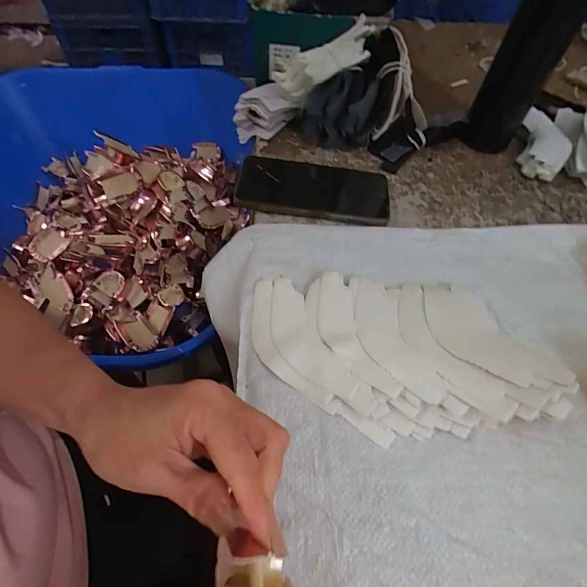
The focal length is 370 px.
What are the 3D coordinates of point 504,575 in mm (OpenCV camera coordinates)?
(130, 173, 228)

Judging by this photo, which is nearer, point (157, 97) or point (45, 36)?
point (157, 97)

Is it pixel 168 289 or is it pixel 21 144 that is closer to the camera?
pixel 168 289

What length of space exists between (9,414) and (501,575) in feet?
1.16

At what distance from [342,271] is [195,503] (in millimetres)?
225

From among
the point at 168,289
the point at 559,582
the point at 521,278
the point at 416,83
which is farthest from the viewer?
the point at 416,83

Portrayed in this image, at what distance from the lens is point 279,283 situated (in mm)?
330

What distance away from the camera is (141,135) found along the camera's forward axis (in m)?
0.85

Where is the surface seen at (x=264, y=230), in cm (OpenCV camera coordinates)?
(-2.9, -6.2, 36.6)

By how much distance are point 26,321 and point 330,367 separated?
0.721ft

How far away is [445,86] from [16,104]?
766 mm

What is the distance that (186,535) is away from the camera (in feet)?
0.98

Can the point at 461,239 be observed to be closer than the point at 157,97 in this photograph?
Yes

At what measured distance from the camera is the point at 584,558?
0.770 ft

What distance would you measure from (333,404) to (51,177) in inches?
29.79

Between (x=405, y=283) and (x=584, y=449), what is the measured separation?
18.2 centimetres

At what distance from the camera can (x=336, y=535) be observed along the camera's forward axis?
232 mm

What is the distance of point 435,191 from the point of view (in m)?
0.43

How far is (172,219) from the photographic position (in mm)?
463

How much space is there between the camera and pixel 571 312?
345 millimetres

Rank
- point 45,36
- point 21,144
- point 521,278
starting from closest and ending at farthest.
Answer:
point 521,278 < point 21,144 < point 45,36

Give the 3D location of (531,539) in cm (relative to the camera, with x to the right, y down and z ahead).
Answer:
(15.4, 15.9, 23.9)

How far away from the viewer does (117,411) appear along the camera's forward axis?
0.639ft
